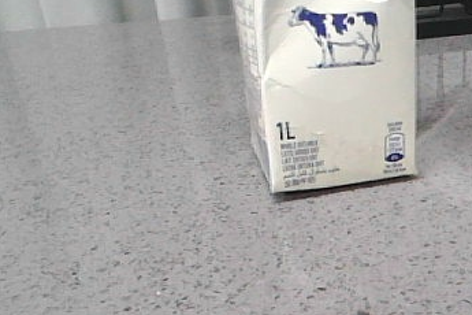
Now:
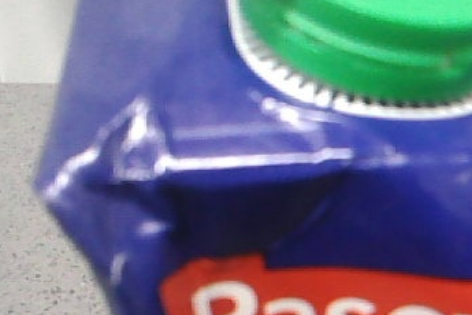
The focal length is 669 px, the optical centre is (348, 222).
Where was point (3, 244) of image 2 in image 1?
[78, 79]
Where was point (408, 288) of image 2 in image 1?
out of view
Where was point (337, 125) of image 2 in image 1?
out of view
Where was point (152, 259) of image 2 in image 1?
out of view
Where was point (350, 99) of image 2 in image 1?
out of view
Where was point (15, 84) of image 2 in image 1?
[58, 27]
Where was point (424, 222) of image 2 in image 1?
out of view
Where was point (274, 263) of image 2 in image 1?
out of view
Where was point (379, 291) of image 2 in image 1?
out of view
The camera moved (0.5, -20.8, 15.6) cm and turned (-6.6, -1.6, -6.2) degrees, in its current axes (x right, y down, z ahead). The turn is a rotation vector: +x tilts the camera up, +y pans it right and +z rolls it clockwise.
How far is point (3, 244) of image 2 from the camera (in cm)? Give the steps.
Match in image 1: (78, 79)
Lens distortion: small
With the camera's turn undone = (78, 79) rotated by (6.6, 1.6, 6.2) degrees = (112, -30)
Shift in y = -30 − 244 = -274 px
Pixels from centre = -30 − 222 = -252 px
Depth = (focal length × move down − pixels from centre × move ahead) ÷ shift = (669 × (-20.8) − (-252) × 15.6) ÷ (-274) = (-13915.2 − (-3931.2)) ÷ (-274) = -9984 ÷ (-274) = 36.4 cm
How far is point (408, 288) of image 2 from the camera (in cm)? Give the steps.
Match in image 1: out of view, so can't triangulate
Estimated depth ≈ 6.5 cm
